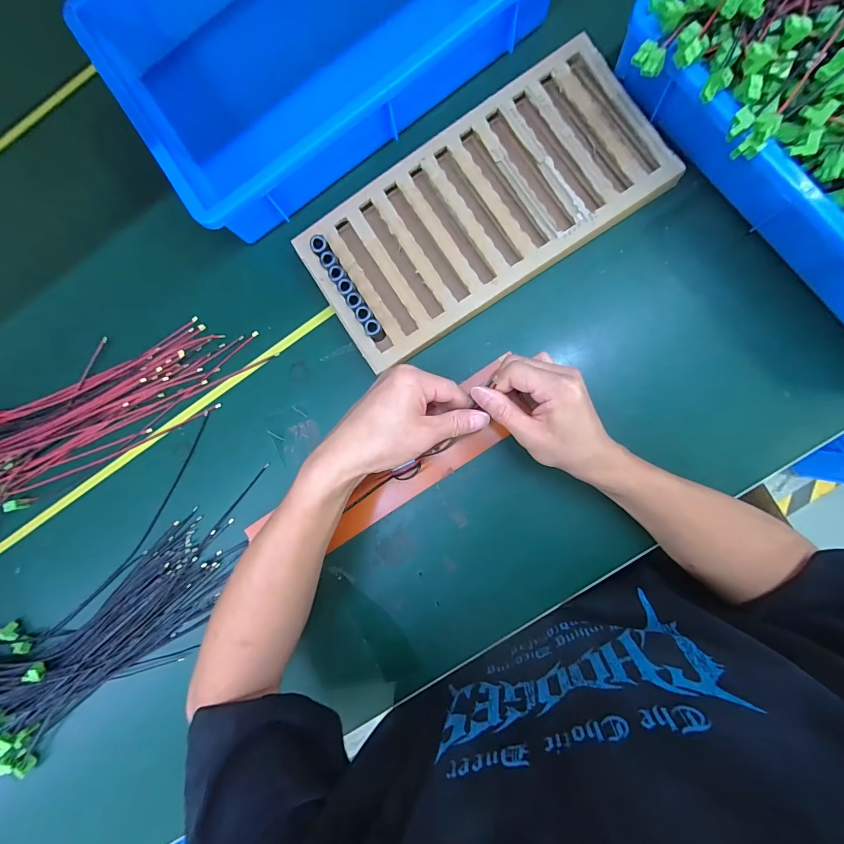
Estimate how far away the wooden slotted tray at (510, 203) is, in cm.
40.2
